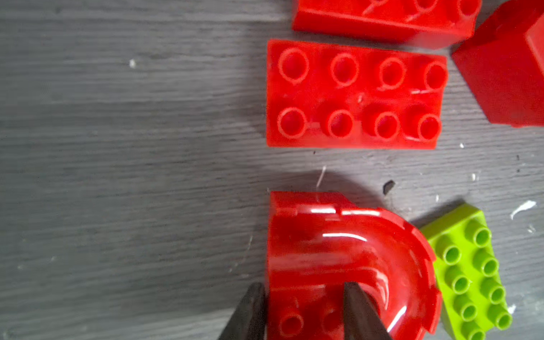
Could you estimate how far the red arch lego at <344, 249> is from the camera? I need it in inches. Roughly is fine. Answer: 4
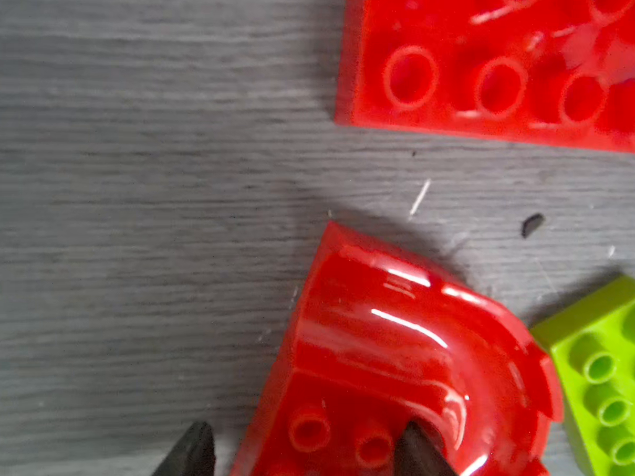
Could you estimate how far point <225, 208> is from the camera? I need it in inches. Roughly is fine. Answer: 3
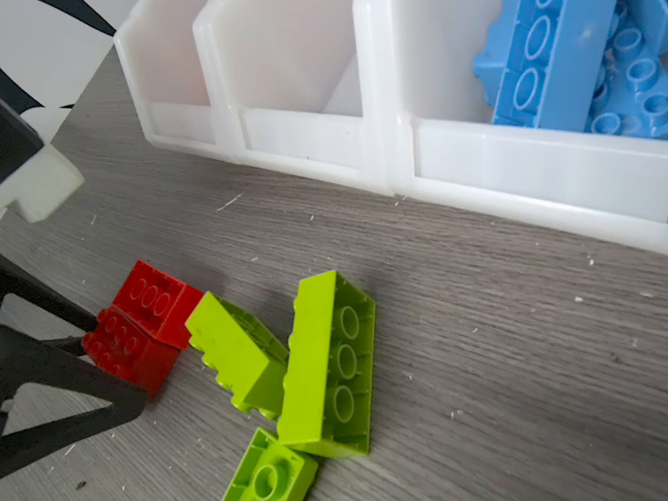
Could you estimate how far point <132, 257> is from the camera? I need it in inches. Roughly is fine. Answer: 15
